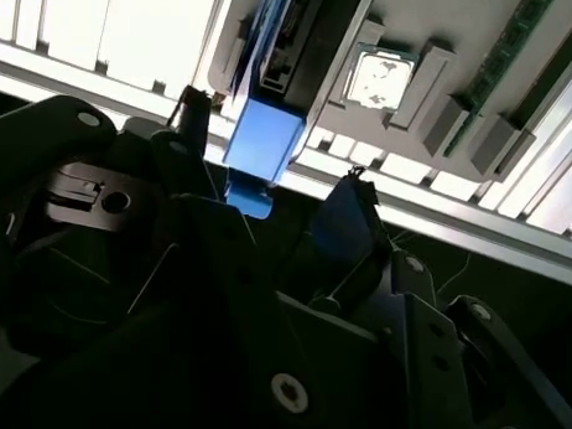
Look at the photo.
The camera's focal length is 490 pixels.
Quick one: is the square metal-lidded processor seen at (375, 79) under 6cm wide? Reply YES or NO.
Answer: YES
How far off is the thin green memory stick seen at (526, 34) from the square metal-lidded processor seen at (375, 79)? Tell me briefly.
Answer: Around 8.1cm, point to point.
